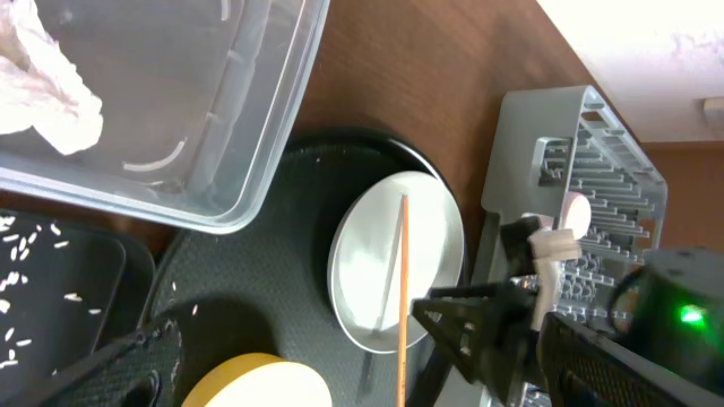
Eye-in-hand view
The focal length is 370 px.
Input: Please estimate the fingertips' distance from the white tissue at (49, 102). A rough figure will do.
Output: 175 mm
